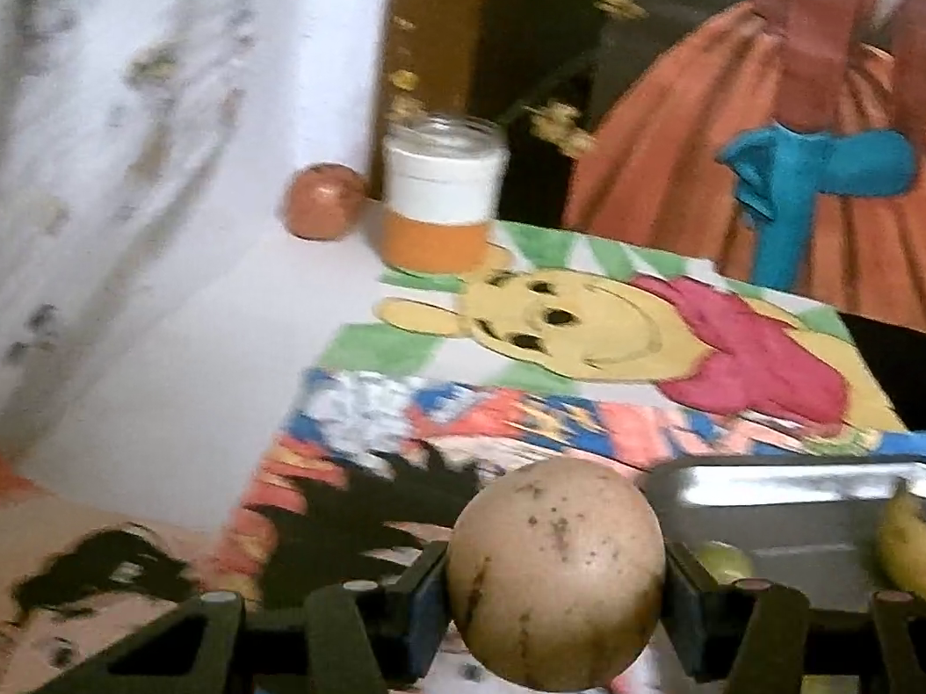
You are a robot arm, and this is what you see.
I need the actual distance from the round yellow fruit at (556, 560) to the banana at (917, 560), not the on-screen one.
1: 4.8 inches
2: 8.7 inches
2

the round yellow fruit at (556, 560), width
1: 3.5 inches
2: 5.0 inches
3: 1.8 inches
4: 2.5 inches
3

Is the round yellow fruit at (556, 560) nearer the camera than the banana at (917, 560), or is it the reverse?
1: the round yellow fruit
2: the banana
1

